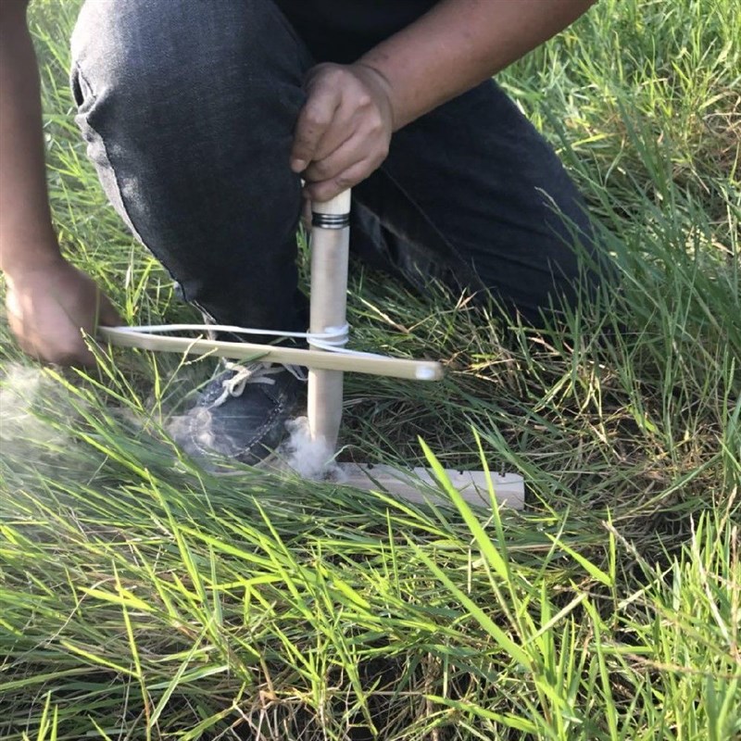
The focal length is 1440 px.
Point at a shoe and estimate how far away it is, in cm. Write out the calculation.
Pixel: (242, 412)
Edges: (182, 447), (304, 376)
Size in the image = √((304 − 182)² + (447 − 376)²) = 141 px
Physical size ≈ 13.2 cm
Depth = focal length × physical size / size in the image = 1440 × 13.2 / 141 = 134.8 cm
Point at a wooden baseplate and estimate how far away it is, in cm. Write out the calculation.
Pixel: (431, 487)
Edges: (338, 476), (523, 493)
Size in the image = √((523 − 338)² + (493 − 476)²) = 186 px
Physical size ≈ 16.4 cm
Depth = focal length × physical size / size in the image = 1440 × 16.4 / 186 = 127.0 cm
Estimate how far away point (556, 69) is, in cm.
181.4
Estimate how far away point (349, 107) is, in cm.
119.2
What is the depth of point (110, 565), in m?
1.173
